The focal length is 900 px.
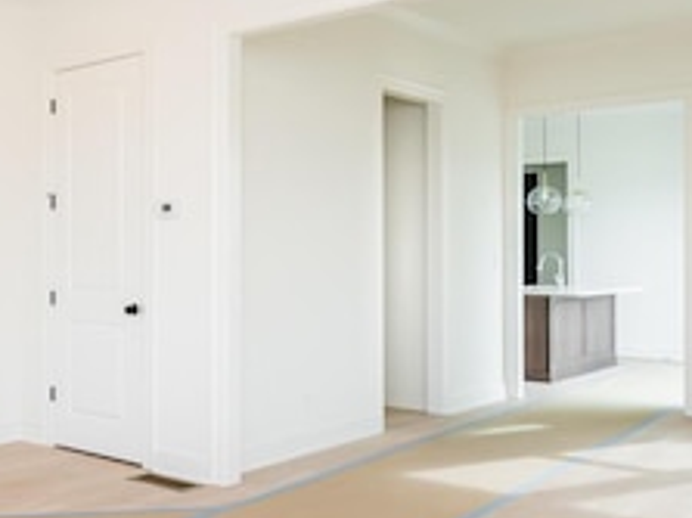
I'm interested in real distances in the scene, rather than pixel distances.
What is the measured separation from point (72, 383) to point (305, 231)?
1729mm

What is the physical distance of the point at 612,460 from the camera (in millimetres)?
5835

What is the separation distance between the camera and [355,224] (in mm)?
6195

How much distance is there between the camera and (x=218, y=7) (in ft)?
15.6

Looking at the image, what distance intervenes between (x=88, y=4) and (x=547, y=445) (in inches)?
156

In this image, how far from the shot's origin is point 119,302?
514 centimetres

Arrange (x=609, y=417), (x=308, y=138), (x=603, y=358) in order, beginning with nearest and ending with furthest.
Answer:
(x=308, y=138) → (x=609, y=417) → (x=603, y=358)

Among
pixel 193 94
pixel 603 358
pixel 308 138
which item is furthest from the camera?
pixel 603 358

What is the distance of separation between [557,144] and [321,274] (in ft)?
22.6

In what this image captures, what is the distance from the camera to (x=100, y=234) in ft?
17.2

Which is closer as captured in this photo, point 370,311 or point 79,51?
point 79,51

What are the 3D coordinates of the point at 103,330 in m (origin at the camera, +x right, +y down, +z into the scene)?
(-1.45, 0.43, 5.21)

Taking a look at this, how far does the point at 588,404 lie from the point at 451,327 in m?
1.43

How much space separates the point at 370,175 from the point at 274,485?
2424 mm

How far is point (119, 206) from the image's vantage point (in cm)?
515

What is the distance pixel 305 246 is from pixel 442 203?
5.71 ft

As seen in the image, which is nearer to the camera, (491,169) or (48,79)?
(48,79)

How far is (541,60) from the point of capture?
315 inches

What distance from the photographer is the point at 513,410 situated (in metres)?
7.37

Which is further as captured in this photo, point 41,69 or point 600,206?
point 600,206

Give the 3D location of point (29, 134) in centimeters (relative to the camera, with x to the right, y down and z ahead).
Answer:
(-203, -81, 550)

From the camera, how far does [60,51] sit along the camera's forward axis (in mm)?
5433

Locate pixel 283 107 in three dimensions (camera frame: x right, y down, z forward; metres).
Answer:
(-0.41, -0.92, 5.53)
